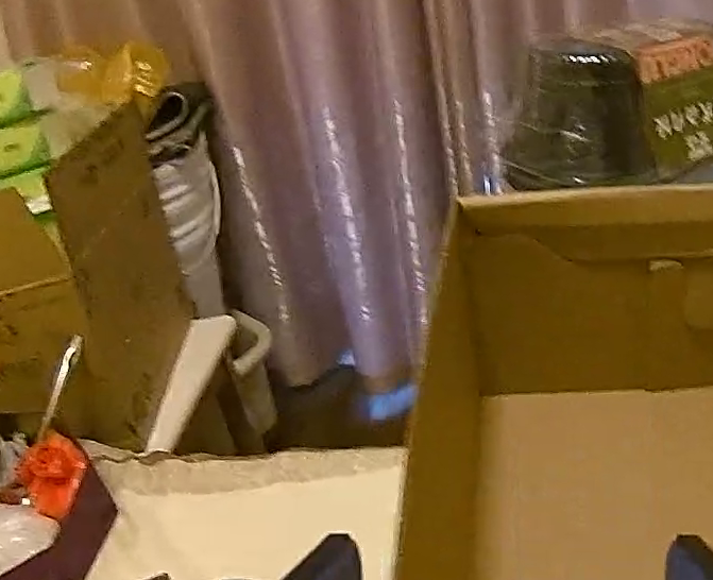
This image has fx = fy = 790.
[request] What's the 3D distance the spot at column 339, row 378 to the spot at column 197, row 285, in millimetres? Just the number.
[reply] 471
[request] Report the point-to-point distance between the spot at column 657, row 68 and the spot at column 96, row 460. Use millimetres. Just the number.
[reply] 800
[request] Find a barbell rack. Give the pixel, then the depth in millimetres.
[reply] not in view
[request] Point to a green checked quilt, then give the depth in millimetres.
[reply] no green checked quilt visible
